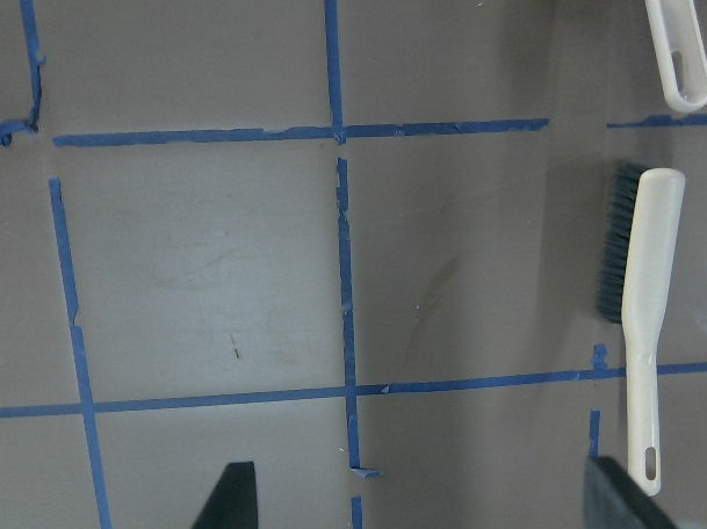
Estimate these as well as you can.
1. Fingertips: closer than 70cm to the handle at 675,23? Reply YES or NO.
YES
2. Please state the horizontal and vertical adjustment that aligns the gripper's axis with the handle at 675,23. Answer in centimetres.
right: 20cm, up: 22cm
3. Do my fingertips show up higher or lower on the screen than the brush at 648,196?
lower
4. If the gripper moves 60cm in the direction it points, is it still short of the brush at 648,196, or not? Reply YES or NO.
NO
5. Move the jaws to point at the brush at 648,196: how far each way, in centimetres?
right: 21cm, up: 9cm
